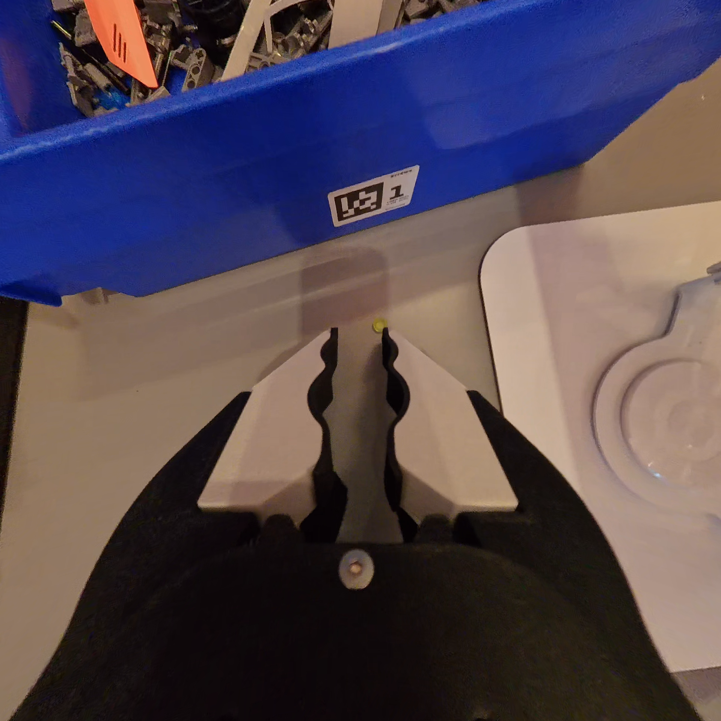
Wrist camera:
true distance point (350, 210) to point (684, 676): 27.6 centimeters
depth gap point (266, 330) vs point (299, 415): 8.2 centimeters
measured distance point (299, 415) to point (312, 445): 1.2 centimeters
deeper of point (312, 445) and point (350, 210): point (350, 210)
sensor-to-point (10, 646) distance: 15.1 centimeters
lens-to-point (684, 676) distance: 14.7 centimeters
